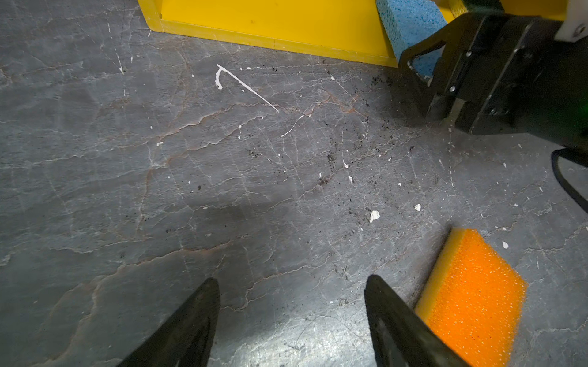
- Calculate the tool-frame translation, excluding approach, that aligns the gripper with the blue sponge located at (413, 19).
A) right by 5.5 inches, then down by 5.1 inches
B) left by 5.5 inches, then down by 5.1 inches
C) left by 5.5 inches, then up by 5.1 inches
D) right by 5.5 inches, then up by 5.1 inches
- D
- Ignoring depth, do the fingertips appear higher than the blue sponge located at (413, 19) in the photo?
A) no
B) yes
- A
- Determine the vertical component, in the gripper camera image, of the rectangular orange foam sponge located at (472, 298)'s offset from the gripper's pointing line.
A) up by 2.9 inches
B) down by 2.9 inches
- B
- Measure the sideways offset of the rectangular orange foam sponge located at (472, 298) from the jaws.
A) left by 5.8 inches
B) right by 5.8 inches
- B
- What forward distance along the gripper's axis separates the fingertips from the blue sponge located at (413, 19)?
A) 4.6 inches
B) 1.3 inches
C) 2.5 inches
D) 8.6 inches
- D
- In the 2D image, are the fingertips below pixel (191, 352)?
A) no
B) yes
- A
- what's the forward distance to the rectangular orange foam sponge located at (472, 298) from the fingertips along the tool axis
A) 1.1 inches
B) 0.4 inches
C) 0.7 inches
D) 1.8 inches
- D
